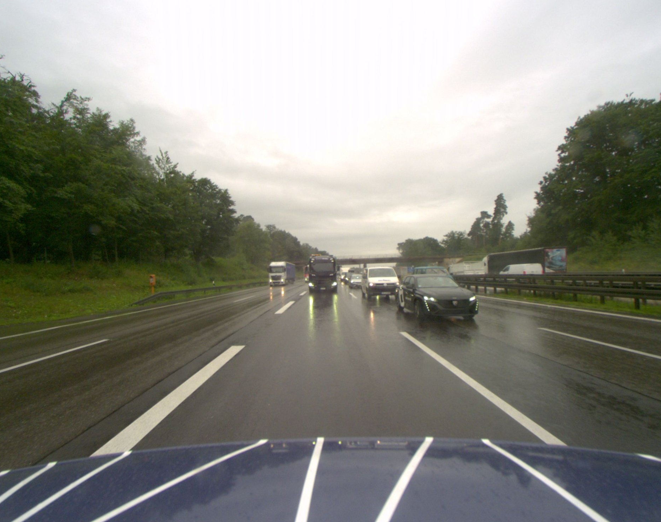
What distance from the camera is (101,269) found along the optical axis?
77.9 feet

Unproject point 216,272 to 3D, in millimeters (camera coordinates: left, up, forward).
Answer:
(16881, -1753, 46608)

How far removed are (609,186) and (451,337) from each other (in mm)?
57590

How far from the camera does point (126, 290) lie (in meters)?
23.4

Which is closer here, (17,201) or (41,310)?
(41,310)

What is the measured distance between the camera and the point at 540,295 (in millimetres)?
16582

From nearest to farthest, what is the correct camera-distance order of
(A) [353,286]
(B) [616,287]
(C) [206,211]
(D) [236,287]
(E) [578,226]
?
(B) [616,287] < (A) [353,286] < (D) [236,287] < (C) [206,211] < (E) [578,226]

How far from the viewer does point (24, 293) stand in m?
15.6

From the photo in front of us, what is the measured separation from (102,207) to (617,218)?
65.4m

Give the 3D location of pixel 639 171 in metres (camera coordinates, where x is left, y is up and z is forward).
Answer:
(-41.43, 11.88, 45.28)

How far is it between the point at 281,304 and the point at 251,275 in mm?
42694

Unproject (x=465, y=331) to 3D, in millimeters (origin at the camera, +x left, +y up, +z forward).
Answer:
(-3645, -1962, 8820)

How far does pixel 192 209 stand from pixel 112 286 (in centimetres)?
1584

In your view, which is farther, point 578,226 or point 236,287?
point 578,226

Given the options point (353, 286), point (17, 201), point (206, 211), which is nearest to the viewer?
point (17, 201)

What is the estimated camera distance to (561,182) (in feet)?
200

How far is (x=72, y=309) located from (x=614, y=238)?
192ft

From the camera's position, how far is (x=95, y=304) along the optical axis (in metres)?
18.3

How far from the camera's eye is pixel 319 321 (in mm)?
11321

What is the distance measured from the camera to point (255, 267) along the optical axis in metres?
71.0

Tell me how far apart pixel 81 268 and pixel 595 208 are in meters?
66.2

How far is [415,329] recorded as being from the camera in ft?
30.6

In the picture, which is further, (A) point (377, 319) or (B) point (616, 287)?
(A) point (377, 319)
